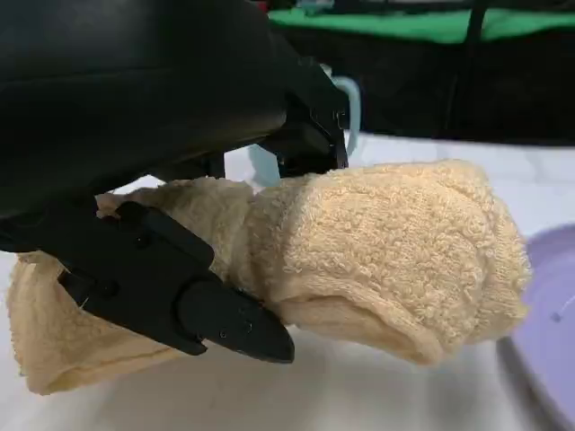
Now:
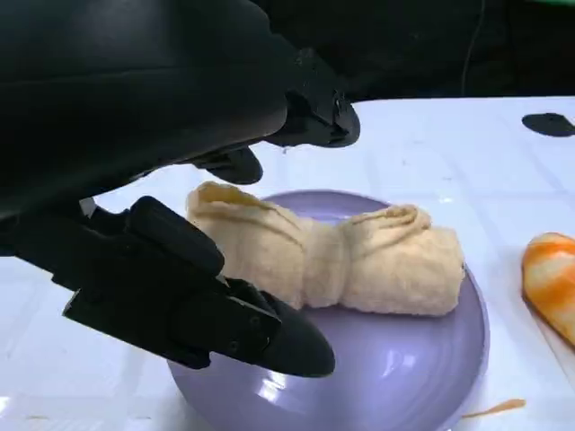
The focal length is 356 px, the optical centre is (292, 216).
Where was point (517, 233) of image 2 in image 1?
out of view
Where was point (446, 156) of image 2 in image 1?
out of view
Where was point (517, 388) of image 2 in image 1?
out of view
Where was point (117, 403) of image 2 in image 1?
out of view
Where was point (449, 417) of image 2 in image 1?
out of view
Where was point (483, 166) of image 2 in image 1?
out of view
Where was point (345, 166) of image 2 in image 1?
out of view
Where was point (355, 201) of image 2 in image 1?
out of view
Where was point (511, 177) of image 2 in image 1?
out of view
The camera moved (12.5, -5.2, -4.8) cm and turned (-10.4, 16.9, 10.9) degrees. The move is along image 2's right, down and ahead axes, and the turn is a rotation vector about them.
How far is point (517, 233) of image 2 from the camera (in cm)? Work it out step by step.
Same point in image 1: out of view, so can't triangulate
Depth: about 28.2 cm
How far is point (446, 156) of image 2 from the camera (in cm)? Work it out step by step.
Same point in image 1: out of view, so can't triangulate
Depth: about 36.6 cm
